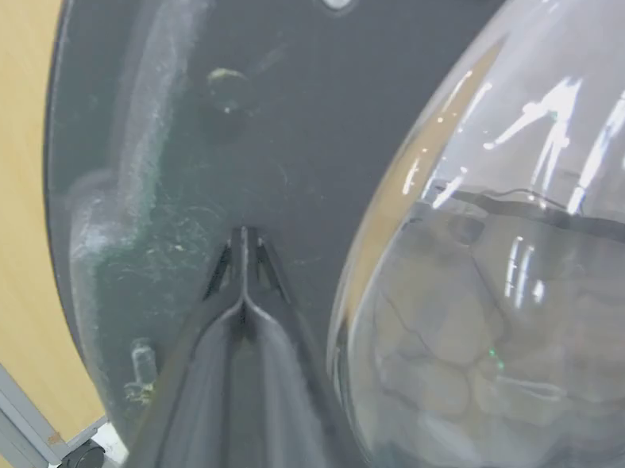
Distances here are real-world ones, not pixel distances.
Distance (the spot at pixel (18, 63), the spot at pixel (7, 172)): 100 millimetres.
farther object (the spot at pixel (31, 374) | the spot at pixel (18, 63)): The spot at pixel (31, 374).
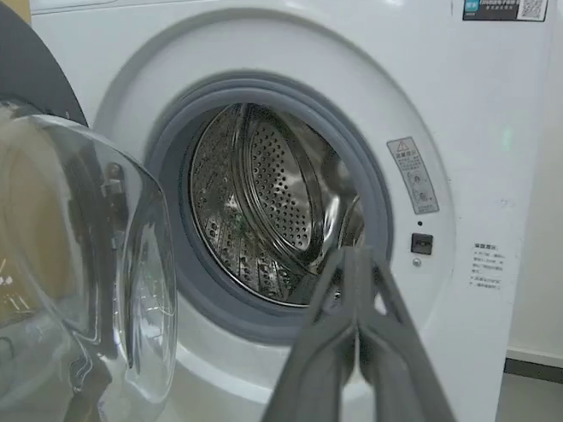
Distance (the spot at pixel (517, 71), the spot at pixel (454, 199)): 122 millimetres.
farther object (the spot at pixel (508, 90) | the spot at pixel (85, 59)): The spot at pixel (85, 59).
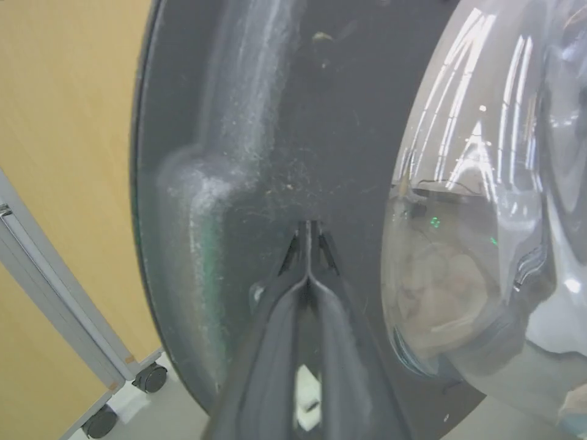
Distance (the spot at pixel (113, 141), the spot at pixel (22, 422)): 491 millimetres.
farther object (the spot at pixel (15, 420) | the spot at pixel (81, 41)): The spot at pixel (15, 420).
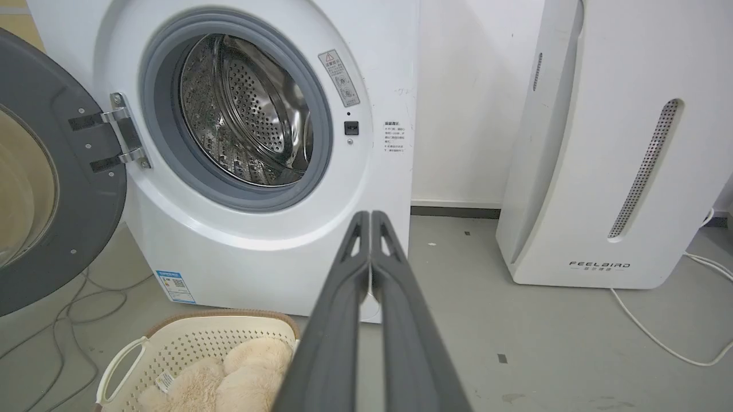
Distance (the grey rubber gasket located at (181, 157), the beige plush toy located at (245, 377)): 413 millimetres.
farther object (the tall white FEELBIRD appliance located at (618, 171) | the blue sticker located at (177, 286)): The blue sticker.
